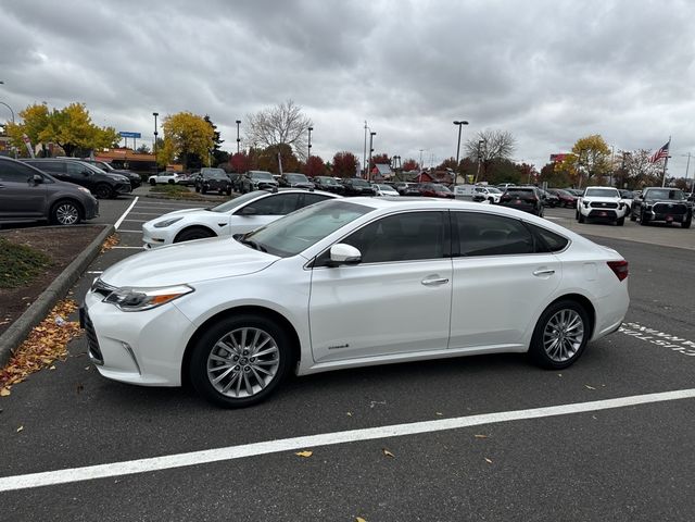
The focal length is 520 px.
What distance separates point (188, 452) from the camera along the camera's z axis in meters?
3.16

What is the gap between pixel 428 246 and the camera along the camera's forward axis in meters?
4.33

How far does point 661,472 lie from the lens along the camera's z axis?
3154 mm

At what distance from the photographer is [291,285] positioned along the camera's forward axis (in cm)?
376

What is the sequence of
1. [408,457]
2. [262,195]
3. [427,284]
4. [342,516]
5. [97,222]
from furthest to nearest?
[97,222] → [262,195] → [427,284] → [408,457] → [342,516]

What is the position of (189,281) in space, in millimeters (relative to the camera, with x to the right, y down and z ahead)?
(-1091, 139, 3602)

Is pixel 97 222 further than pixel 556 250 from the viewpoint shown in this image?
Yes

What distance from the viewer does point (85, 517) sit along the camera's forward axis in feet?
8.39

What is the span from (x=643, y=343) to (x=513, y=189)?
62.9 feet

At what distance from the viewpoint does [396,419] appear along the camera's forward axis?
12.1ft

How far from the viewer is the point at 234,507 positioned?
2.68 metres

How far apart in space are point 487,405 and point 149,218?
15.0 meters

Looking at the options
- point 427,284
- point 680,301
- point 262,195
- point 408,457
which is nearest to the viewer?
point 408,457

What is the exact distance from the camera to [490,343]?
14.7 ft

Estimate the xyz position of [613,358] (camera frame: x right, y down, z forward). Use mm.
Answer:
(2639, 966, 5184)

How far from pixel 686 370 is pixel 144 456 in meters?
4.75

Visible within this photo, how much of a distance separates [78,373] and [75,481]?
161 cm

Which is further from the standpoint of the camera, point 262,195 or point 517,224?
point 262,195

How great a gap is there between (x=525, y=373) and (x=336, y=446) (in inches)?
85.0

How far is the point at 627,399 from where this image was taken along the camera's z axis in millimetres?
4199

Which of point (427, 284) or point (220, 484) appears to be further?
point (427, 284)

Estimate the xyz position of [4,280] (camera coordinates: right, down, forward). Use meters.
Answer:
(-4.15, 0.23, 6.32)

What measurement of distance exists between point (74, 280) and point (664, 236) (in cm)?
2059
